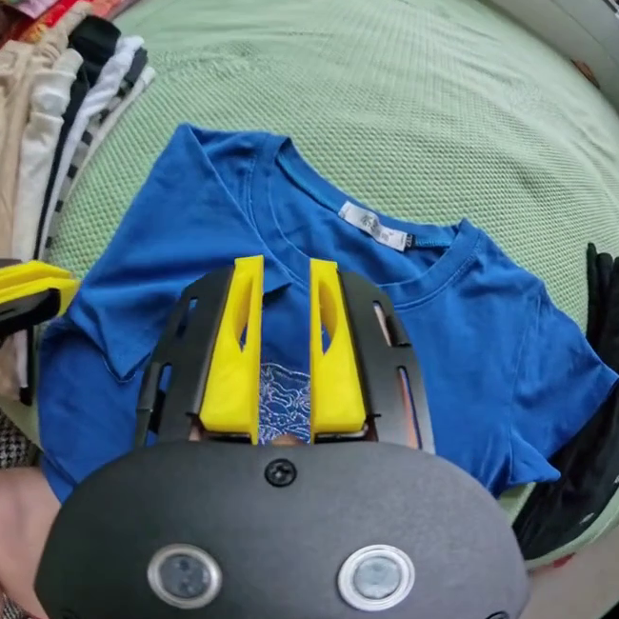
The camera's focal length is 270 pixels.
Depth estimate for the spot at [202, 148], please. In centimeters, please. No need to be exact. 20
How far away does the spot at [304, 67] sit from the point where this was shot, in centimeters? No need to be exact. 23
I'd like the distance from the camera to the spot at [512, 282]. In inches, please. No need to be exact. 9
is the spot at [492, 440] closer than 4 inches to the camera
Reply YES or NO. NO
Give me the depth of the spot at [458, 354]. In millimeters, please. 213
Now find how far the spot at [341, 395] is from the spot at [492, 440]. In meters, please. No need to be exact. 0.24
